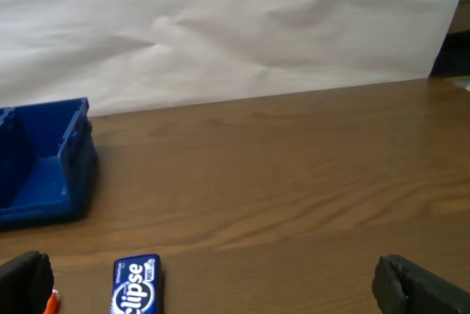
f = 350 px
Input: The blue tray located at (x=80, y=155) would end up on which side, right or left, if the picture were turned through 180°?
Output: right
Input: After a quarter turn to the right, which edge would the blue gum pack be closer to, the top or bottom?
Output: top
Input: To spot the blue gum pack near the beginning of an edge-to-edge sweep of the photo, should the sweep begin at the right or left edge?
Output: left
